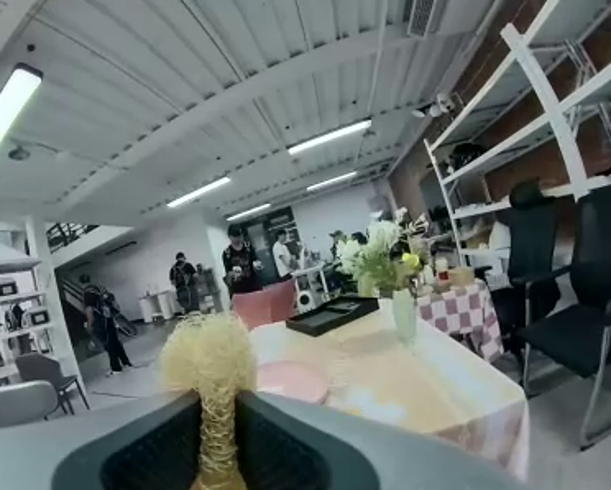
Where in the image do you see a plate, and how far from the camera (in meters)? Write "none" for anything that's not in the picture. (x=293, y=380), 0.5 meters
